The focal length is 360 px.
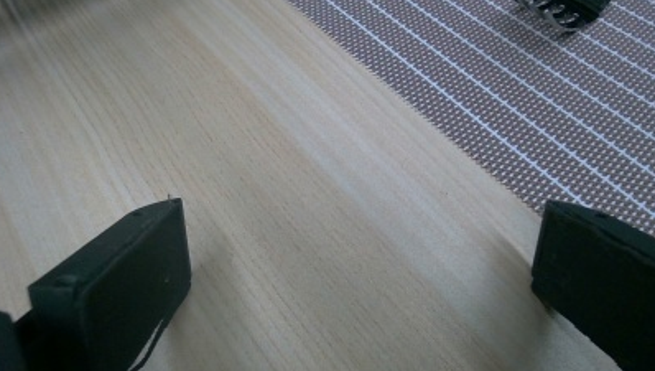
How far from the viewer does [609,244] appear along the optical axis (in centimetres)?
6.1

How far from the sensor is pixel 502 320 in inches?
3.61

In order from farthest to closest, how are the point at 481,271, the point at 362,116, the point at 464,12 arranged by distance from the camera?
1. the point at 464,12
2. the point at 362,116
3. the point at 481,271

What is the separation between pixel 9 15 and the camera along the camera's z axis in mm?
144

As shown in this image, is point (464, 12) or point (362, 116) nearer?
point (362, 116)

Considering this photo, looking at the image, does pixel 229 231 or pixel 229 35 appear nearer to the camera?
pixel 229 231

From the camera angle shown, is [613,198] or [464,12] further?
[464,12]

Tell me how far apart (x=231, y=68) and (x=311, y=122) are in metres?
0.039

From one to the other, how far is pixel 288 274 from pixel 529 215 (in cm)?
7.2

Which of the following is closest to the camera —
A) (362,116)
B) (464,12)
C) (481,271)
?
(481,271)

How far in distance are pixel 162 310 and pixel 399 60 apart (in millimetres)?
110

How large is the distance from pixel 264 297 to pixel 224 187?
3.6 cm

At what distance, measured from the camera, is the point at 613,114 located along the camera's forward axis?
120 millimetres

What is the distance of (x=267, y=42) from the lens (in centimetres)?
13.7

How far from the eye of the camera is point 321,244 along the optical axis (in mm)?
101

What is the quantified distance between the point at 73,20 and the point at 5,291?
10.7 cm

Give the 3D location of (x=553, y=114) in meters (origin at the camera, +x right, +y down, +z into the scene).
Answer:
(0.076, -0.024, 0.120)

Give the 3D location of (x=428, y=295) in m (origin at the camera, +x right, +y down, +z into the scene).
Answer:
(0.027, 0.029, 0.095)

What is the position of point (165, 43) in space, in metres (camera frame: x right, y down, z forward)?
(-0.062, -0.054, 0.137)

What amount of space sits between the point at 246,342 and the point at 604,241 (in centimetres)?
8.0

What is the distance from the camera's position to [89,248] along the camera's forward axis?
0.205 feet

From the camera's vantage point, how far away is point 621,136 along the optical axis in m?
0.116

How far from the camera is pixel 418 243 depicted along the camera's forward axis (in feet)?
0.331
